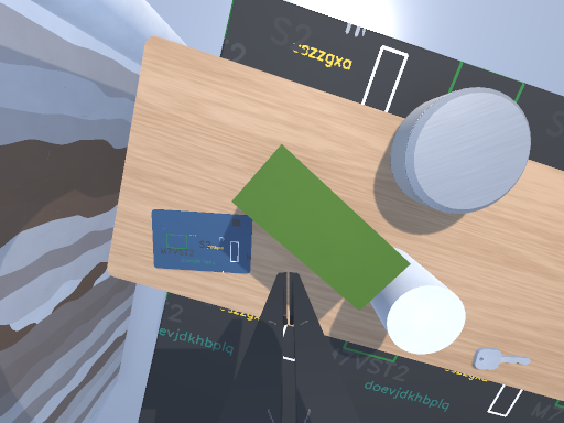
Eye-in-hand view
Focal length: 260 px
point-to-point distance the cylinder seen at (419, 311)–the surface at (467, 28) (centimetres): 99.5
the cylinder seen at (419, 311) range from camera (centimetres): 16.8
farther object (the block seen at (320, 228) | the card seen at (202, 241)): card
camera proximity the can seen at (462, 150) vs the surface at (20, 314): can seen at (462, 150)
